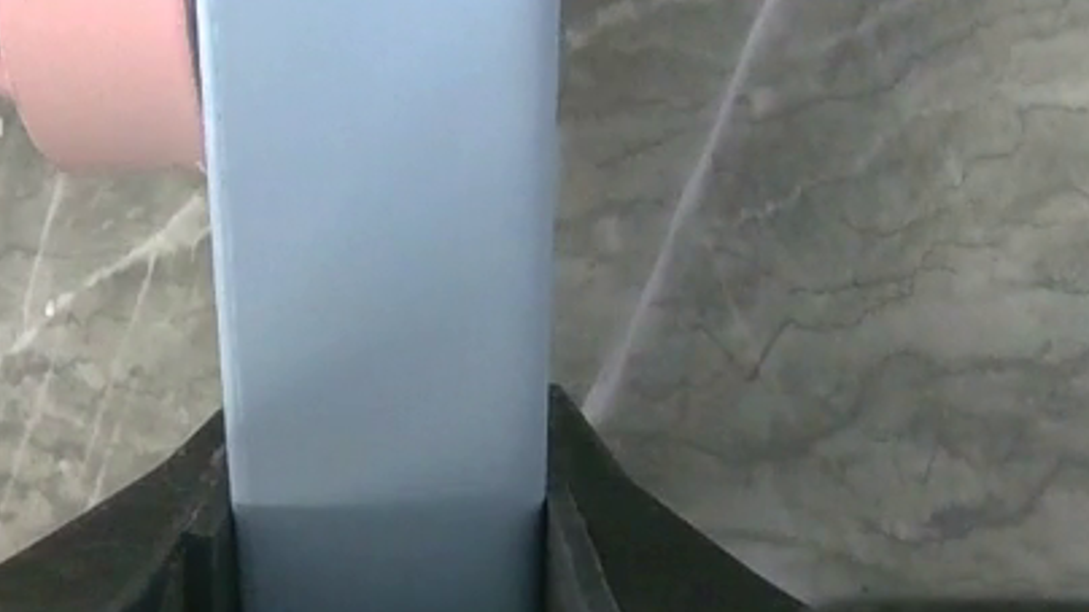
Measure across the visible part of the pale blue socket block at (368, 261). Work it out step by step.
True size ≈ 2.6 cm
Edge pixels: (216, 261), (551, 261)
Apparent size = 551 - 216 = 335 px
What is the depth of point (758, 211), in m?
0.148
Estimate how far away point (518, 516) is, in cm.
9.9
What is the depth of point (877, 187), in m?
0.141
